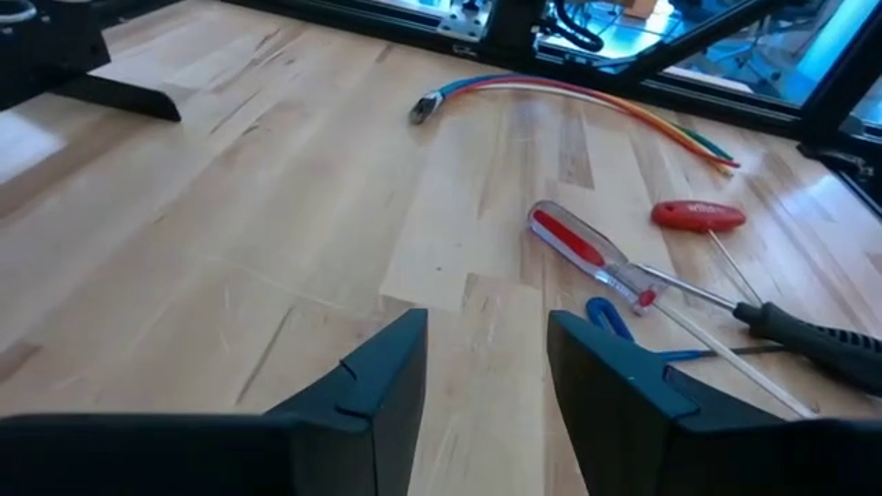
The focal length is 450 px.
Lining up the fingers on the handle near column 844, row 352 means moving them 210mm right and 79mm down.
Projected onto the approach axis, the distance from the fingertips to the handle near column 844, row 352 comes to 115mm.
